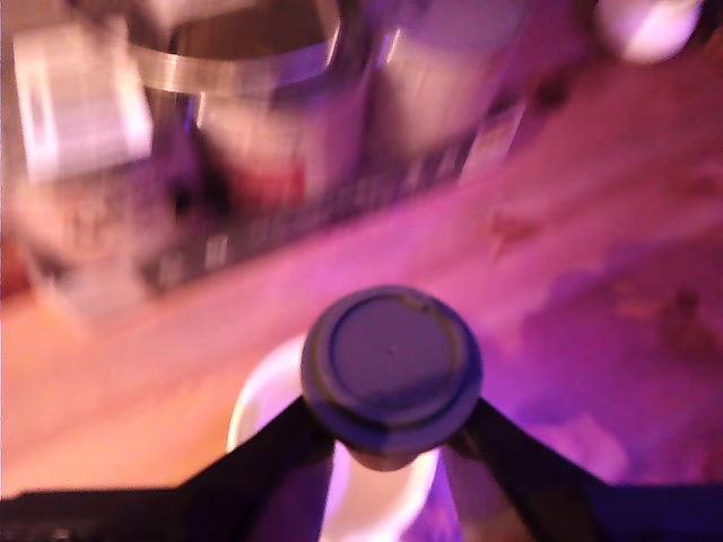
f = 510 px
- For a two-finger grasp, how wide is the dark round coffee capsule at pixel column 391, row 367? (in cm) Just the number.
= 3.2
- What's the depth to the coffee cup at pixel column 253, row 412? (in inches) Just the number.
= 8.1
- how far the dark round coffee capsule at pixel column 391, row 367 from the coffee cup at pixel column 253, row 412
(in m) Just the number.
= 0.131
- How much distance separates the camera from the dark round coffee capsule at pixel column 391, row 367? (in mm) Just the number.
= 90
